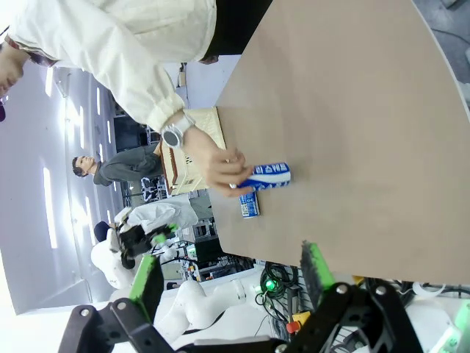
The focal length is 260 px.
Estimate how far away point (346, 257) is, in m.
0.44
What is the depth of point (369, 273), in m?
0.39
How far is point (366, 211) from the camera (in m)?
0.39
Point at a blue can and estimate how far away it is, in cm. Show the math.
Location: (268, 176)
Edge pixels: (262, 165), (265, 188)
Size in pixels = √((265 − 262)² + (188 − 165)²) = 23 px
True size ≈ 4.9 cm
Distance from the camera = focal length × true size ÷ size in pixels = 260 × 4.9 ÷ 23 = 55.4 cm
